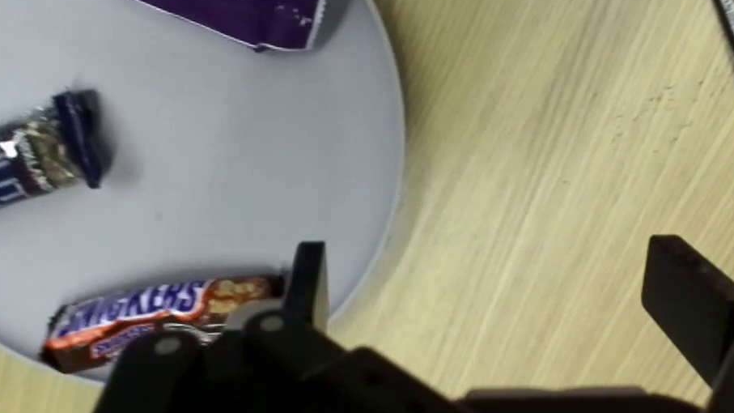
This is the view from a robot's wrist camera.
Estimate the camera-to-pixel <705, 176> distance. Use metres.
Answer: 0.273
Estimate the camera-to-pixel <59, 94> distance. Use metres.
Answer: 0.271
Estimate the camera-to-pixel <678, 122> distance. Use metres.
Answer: 0.267
